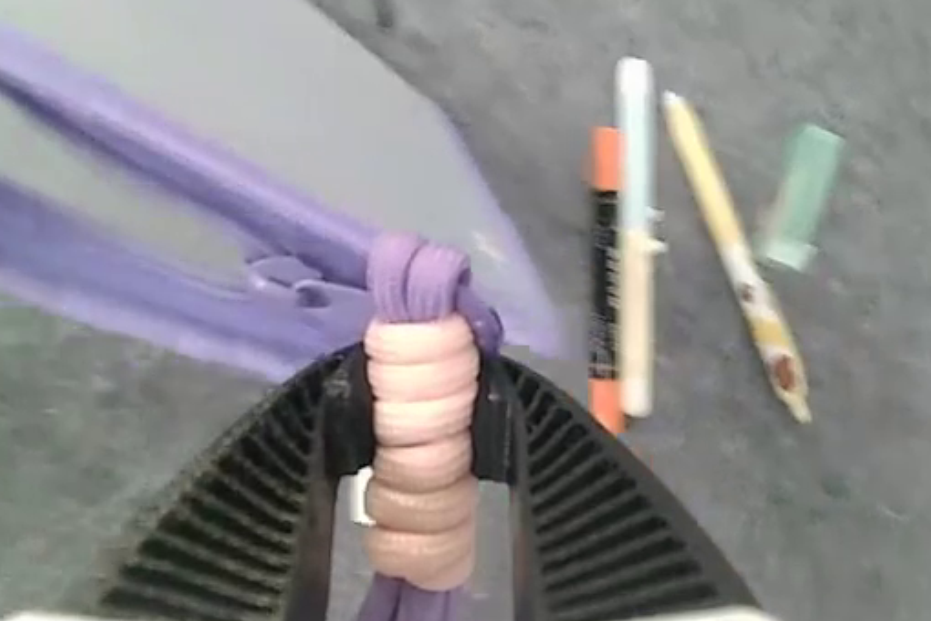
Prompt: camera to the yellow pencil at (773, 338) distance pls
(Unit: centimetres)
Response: ~32.8 cm

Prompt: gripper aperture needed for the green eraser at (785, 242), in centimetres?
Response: ~1.9 cm

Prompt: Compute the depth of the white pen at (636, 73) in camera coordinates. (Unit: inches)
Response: ~13.1 in

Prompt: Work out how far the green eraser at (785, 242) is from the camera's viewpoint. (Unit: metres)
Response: ~0.331 m

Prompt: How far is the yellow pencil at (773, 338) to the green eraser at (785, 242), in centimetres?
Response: ~3.9 cm

